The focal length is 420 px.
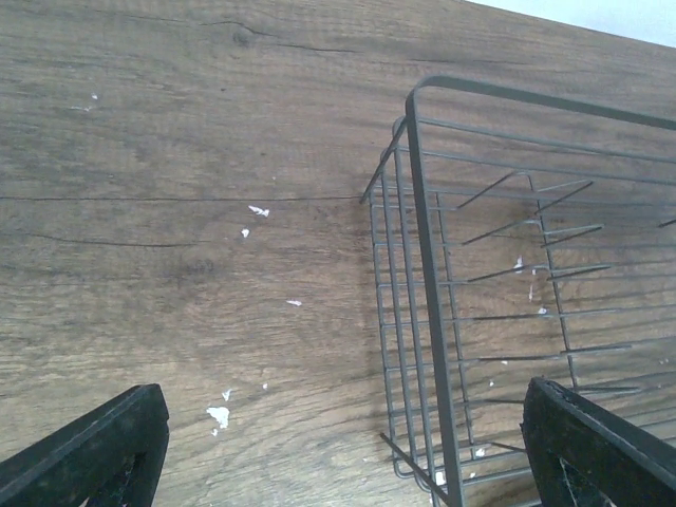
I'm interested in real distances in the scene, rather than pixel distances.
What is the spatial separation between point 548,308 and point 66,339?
0.372 meters

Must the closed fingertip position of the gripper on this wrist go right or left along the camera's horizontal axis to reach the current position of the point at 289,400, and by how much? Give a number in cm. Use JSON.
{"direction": "left", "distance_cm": 3.6}

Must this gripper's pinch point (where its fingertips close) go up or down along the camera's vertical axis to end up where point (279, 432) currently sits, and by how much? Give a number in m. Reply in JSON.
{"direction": "down", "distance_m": 0.079}

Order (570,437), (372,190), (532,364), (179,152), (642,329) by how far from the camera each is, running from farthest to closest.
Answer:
(642,329) → (532,364) → (372,190) → (179,152) → (570,437)

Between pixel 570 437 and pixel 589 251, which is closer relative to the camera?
pixel 570 437

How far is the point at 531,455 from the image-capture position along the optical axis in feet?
0.298

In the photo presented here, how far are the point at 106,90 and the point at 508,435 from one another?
1.289 feet

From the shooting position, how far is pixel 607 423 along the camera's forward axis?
0.069 m

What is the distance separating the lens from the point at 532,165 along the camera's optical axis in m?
0.407

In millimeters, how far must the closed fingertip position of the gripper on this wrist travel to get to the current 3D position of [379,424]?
216

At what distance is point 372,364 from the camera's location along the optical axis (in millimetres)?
301

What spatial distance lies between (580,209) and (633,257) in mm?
79

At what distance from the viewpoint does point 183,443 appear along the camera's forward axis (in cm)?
24.8

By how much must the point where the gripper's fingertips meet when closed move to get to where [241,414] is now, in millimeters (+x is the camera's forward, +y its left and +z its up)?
(168, 65, -66)

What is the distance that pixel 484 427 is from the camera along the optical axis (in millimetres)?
320

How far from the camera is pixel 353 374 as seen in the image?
0.295 metres

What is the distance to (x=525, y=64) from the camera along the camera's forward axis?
1.442 ft

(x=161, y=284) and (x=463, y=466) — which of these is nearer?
(x=161, y=284)

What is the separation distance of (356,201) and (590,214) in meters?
0.259

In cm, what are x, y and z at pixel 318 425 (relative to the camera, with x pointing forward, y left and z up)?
(27.8, 1.6, -11.3)

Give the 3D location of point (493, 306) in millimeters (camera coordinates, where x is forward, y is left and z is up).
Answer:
(350, -128, -42)

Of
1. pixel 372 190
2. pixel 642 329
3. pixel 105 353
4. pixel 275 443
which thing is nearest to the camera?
pixel 105 353

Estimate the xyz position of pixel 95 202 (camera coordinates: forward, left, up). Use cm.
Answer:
(26.3, 15.8, 3.5)

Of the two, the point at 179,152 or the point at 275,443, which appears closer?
the point at 275,443

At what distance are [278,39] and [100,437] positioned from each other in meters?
0.343

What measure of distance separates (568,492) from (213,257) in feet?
0.803

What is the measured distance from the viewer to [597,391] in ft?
1.201
